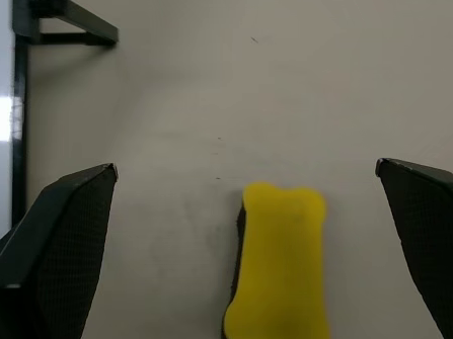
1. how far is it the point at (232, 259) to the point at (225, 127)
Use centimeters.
roughly 7.3 centimeters
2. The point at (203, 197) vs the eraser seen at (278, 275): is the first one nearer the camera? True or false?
false
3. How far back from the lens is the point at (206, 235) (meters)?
roughly 0.193 meters
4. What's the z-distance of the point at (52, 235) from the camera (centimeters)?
roughly 6.5 centimeters
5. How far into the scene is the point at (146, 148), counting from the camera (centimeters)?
roughly 20.9 centimeters
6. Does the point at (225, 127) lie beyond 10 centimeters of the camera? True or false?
true
